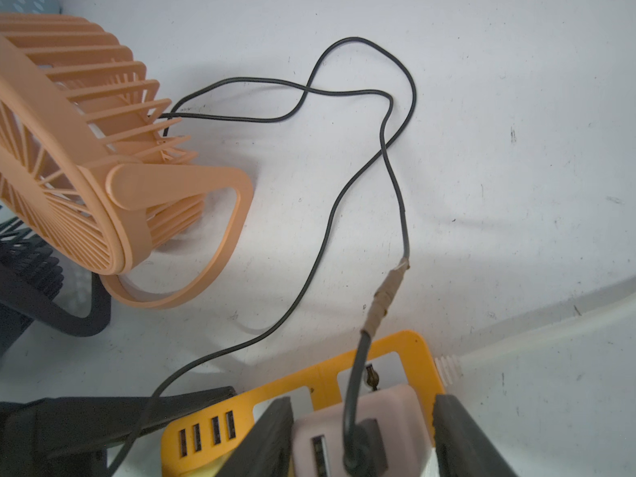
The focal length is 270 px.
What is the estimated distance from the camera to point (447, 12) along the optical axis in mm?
221

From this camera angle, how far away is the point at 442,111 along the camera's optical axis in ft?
0.646

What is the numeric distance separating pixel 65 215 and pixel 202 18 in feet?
0.840

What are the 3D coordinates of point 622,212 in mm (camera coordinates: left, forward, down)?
(-178, 144, -14)

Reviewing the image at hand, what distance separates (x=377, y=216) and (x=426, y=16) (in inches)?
6.61

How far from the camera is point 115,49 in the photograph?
0.160 m

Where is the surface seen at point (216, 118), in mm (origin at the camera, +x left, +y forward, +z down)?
(89, 256, -99)

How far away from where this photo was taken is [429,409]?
12.7 cm

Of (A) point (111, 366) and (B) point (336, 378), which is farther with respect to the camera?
(A) point (111, 366)

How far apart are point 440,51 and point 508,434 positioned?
246 mm

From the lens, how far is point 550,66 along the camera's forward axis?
0.600 ft

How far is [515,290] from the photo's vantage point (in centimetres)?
14.9

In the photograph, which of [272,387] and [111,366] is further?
[111,366]

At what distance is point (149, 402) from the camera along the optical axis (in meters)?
0.153

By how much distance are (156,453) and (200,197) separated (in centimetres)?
16.3

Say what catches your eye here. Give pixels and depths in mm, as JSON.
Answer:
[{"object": "pale adapter", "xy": [397, 417], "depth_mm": 77}, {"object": "orange fan", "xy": [42, 144], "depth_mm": 127}]

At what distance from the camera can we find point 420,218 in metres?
0.179

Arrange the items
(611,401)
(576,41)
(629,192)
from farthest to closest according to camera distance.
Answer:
(576,41)
(629,192)
(611,401)
